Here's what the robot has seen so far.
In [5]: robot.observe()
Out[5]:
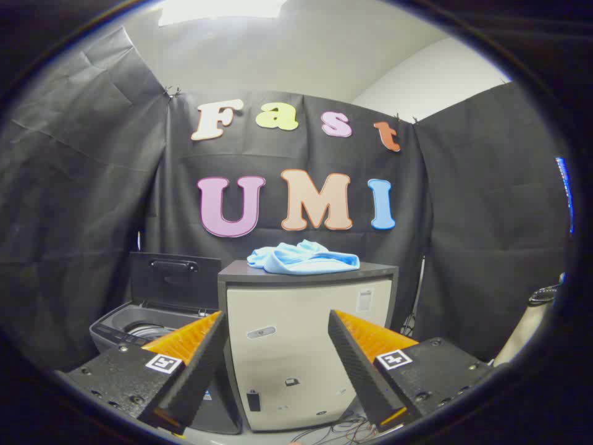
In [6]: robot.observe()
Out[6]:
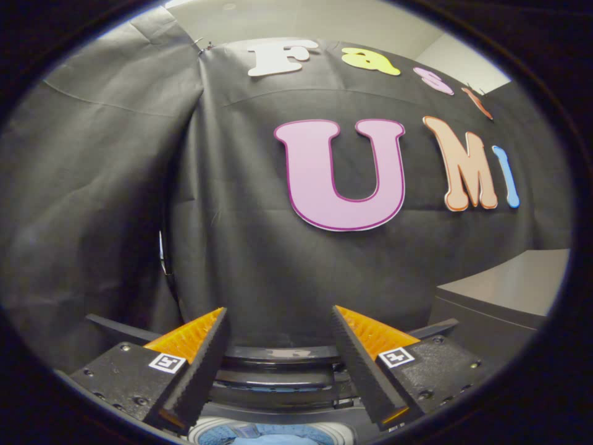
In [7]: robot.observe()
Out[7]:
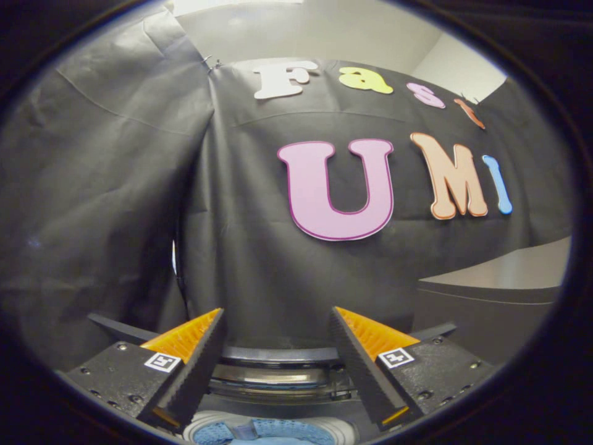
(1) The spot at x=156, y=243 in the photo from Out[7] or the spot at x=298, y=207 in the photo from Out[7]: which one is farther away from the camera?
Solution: That's the spot at x=298, y=207 in the photo from Out[7].
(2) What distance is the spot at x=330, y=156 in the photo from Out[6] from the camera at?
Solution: It's 16.5 inches away.
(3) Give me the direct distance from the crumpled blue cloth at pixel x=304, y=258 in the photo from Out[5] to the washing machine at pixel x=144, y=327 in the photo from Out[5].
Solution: Just about 23.6 inches.
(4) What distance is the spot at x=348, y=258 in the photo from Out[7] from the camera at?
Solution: Roughly 17.7 inches.
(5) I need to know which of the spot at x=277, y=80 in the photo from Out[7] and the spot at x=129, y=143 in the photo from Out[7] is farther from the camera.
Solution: Looks like the spot at x=277, y=80 in the photo from Out[7].
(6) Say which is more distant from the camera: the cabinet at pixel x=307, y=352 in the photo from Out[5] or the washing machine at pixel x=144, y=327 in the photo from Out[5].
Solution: That would be the washing machine.
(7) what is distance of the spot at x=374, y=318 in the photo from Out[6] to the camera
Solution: I'd estimate 15.3 inches.
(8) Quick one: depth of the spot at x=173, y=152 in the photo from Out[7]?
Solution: Around 15.2 inches.
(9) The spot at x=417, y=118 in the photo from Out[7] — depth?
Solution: I'd estimate 21.4 inches.
